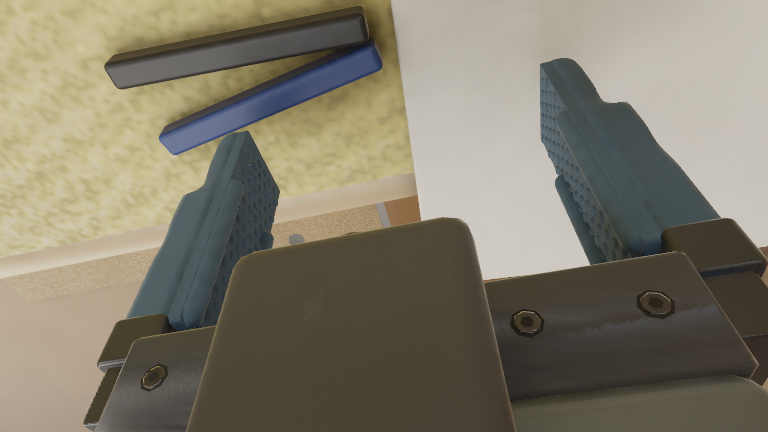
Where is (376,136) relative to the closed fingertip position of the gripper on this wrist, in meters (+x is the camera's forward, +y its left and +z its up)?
(0.031, 0.007, 0.004)

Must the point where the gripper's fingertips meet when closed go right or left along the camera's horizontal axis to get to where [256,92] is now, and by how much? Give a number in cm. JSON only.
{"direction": "left", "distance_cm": 5.0}

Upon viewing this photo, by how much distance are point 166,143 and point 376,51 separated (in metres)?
0.087

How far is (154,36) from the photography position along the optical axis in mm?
157

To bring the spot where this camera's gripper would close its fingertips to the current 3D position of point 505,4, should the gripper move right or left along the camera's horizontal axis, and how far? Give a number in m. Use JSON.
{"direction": "right", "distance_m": 0.036}

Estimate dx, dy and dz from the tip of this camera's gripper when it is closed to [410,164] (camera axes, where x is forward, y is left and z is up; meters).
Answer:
(0.041, -0.007, -0.006)

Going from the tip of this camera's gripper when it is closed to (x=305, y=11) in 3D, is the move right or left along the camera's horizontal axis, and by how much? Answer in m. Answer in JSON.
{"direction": "left", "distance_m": 0.030}

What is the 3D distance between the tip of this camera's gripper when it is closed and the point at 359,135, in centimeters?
3.4

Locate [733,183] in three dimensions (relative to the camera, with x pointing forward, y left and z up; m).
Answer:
(0.205, -0.156, 0.014)

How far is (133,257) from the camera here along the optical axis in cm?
129.7

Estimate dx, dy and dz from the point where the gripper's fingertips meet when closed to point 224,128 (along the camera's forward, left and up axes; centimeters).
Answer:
(1.5, 6.3, 0.5)

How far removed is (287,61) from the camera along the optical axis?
164 millimetres

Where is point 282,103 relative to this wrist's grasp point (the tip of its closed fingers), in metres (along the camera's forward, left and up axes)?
(0.009, 0.041, 0.012)

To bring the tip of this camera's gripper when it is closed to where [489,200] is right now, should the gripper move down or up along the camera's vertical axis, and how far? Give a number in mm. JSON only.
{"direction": "down", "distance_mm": 21}

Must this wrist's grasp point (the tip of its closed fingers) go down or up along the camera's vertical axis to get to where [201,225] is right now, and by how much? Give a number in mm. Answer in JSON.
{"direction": "down", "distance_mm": 30}

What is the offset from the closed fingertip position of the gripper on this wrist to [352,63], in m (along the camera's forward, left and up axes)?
(-0.001, 0.015, 0.024)

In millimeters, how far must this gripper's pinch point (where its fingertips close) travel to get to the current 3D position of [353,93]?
30

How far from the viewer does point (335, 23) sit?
14.6cm
